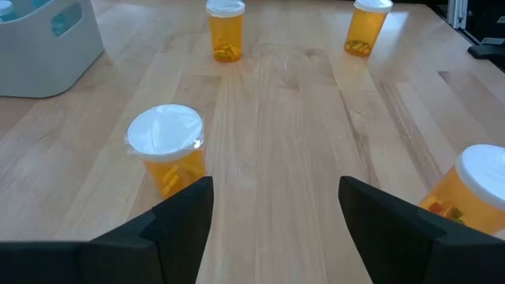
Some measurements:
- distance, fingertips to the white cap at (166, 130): 8.4 cm.
